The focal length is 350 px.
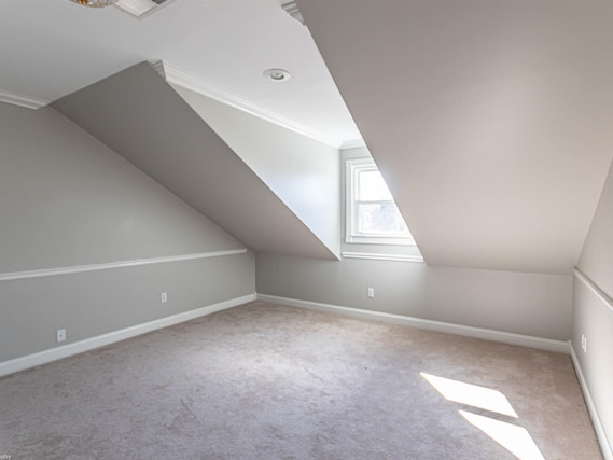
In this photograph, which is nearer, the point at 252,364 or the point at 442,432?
the point at 442,432

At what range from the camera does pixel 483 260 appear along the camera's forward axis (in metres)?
3.55

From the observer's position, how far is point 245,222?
4.49 m

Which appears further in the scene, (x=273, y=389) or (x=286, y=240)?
(x=286, y=240)

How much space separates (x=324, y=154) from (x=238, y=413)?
10.1 ft

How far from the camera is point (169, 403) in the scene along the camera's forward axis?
8.25 feet

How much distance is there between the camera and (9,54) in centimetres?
227

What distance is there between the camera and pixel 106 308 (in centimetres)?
369

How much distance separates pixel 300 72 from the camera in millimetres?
2462

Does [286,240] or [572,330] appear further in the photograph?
[286,240]

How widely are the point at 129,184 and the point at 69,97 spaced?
3.51 feet

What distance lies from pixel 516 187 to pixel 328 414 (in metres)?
2.02

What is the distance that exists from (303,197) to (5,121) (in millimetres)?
2755

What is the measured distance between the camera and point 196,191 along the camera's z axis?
160 inches

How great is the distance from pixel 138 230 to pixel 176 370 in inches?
66.7

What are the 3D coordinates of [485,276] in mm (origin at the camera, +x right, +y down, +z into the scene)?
(1918, 496, 3737)

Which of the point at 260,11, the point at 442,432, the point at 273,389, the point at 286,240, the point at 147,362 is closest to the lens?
the point at 260,11

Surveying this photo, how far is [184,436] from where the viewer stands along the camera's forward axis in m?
2.14

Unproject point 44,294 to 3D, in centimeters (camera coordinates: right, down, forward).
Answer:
(-237, 59, 324)

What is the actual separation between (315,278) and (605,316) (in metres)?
3.41

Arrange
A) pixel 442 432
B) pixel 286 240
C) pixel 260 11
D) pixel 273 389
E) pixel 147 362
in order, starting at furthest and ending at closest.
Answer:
pixel 286 240 → pixel 147 362 → pixel 273 389 → pixel 442 432 → pixel 260 11

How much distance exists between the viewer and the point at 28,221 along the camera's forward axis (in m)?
3.14

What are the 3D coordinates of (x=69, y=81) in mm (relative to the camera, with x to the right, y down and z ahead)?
(-1794, -1127, 2698)
